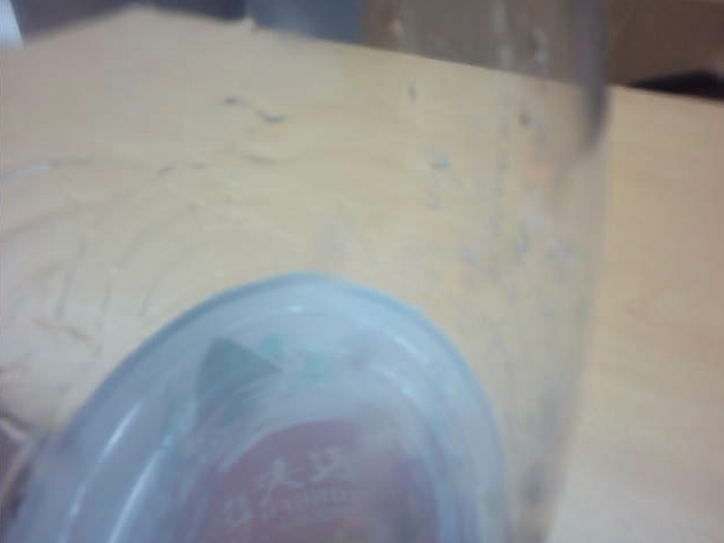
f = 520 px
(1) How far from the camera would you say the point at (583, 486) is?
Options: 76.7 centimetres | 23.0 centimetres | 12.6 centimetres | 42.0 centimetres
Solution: 23.0 centimetres
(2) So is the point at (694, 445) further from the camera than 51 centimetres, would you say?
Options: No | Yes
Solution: No
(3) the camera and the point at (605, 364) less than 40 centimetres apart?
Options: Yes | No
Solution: Yes
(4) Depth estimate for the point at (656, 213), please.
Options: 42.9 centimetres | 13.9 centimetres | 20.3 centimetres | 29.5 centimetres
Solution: 42.9 centimetres
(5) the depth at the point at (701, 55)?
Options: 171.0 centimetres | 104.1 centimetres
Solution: 104.1 centimetres
